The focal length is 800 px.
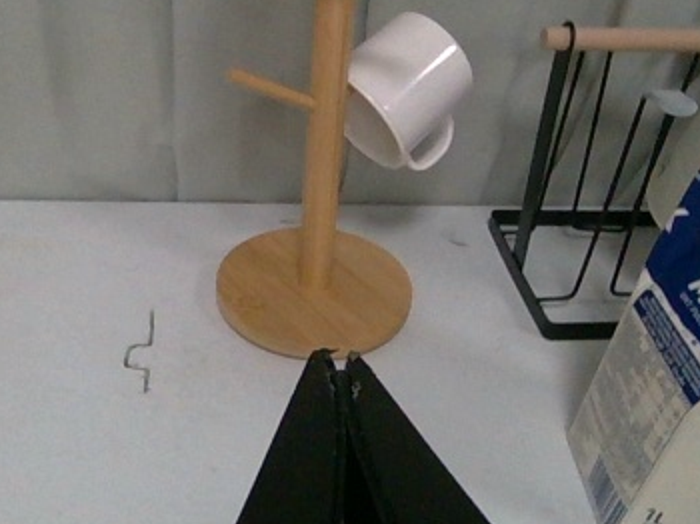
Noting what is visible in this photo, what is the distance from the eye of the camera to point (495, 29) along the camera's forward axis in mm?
524

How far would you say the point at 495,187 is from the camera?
0.62 meters

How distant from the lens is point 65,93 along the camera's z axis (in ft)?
1.71

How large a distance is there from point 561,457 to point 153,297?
25.9 centimetres

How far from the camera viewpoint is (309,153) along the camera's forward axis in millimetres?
460

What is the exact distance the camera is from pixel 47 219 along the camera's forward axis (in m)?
0.57

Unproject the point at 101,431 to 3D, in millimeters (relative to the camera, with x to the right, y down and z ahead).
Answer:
(-133, 90, 421)

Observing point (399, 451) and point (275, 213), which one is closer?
point (399, 451)

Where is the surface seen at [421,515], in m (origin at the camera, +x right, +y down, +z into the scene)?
(0.006, 0.022, 0.075)

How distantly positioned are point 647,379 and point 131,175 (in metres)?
0.37

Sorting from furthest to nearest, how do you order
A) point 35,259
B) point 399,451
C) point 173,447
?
point 35,259, point 173,447, point 399,451

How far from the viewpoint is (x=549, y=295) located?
0.56 metres

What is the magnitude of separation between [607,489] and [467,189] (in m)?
0.27

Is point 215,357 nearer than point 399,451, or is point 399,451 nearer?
point 399,451

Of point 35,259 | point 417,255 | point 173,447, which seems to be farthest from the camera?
point 417,255

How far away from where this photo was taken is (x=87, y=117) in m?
0.54

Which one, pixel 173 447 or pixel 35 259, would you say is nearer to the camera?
pixel 173 447

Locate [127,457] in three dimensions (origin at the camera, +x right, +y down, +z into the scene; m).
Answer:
(-0.115, 0.100, 0.410)

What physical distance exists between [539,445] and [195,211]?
0.966 ft

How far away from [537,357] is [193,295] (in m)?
0.22

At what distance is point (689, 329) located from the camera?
14.21 inches

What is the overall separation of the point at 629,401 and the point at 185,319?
257 millimetres

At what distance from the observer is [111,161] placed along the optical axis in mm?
567
